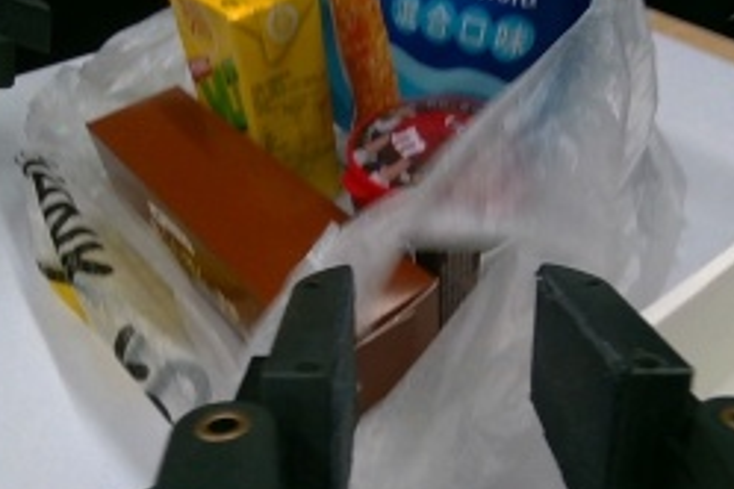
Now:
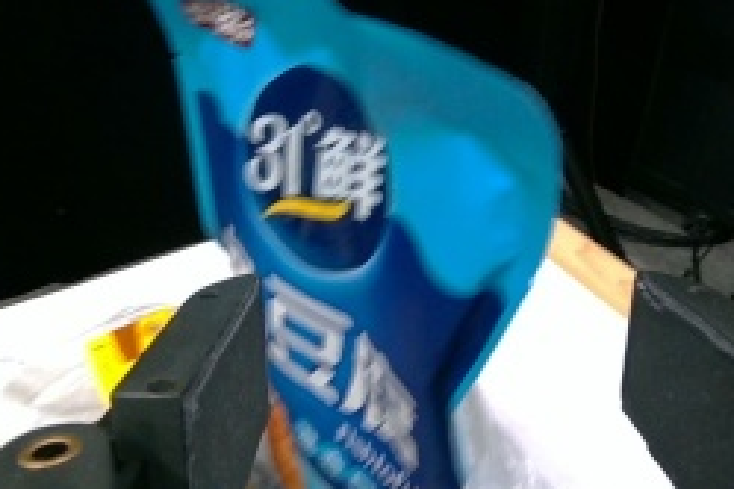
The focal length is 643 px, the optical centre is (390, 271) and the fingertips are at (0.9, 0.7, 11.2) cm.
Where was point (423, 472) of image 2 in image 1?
out of view
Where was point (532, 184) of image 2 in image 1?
out of view
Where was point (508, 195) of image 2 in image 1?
out of view
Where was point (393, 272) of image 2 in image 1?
out of view
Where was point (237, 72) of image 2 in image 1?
out of view
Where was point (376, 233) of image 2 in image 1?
out of view
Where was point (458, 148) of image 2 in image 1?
out of view
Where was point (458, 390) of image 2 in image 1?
out of view
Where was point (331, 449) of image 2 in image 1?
[439, 1]
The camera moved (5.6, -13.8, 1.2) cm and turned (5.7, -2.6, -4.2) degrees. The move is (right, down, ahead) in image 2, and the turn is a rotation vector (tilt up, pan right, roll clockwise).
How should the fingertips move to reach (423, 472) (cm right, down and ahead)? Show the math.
Same point in image 1: out of view, so can't triangulate
Depth by eye ≈ 20.0 cm
Right of the camera = (x - centre x) * depth / focal length = (423 - 390) * 20.0 / 643 = 1.0 cm
Down from the camera = (y - centre y) * depth / focal length = (472 - 271) * 20.0 / 643 = 6.3 cm
From the fingertips = (right, down, depth) - fingertips = (1.0, 6.3, 20.0) - (0.9, 0.7, 11.2) = (0.1, 5.6, 8.8) cm
Between the fingers? no
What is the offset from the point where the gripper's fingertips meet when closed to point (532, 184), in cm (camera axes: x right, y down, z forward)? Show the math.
Same point in image 1: out of view, so can't triangulate
Depth by eye ≈ 13.3 cm
Right of the camera = (x - centre x) * depth / focal length = (532 - 390) * 13.3 / 643 = 2.9 cm
Down from the camera = (y - centre y) * depth / focal length = (184 - 271) * 13.3 / 643 = -1.8 cm
From the fingertips = (right, down, depth) - fingertips = (2.9, -1.8, 13.3) - (0.9, 0.7, 11.2) = (2.0, -2.5, 2.1) cm
Between the fingers? no
